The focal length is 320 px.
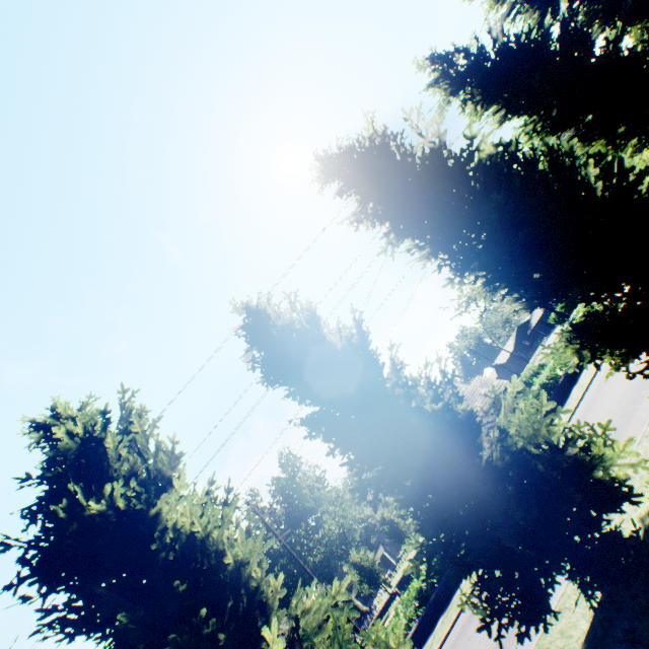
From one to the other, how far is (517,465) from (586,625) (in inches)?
213

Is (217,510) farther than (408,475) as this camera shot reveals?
Yes

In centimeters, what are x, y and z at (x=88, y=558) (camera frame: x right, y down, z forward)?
(-462, 458, 636)

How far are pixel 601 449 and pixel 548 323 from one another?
80136mm

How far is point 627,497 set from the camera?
15.4 feet

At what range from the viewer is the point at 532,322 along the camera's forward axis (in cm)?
7400

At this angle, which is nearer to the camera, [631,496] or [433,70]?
[631,496]

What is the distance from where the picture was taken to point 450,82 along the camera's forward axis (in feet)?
36.4

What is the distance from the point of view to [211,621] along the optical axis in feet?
16.7

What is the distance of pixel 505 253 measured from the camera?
6.95 m

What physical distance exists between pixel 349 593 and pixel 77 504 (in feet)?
18.8

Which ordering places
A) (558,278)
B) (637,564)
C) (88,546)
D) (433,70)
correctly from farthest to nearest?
(433,70)
(558,278)
(88,546)
(637,564)

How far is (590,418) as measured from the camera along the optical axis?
14.6 metres

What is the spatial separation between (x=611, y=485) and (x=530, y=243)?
4.51m

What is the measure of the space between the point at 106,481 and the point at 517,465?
8.48 meters

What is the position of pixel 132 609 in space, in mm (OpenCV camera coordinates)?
(-3347, 4972, 5652)

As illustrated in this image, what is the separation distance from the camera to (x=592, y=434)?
5.52 metres

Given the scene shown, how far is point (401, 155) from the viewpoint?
860cm

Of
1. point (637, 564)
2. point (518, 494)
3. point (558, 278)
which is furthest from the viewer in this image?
point (558, 278)

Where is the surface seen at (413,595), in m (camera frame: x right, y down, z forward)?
(5.22, 15.95, 19.08)

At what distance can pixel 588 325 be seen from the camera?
634 cm

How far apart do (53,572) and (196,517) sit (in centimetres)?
262

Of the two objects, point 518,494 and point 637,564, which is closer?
point 637,564
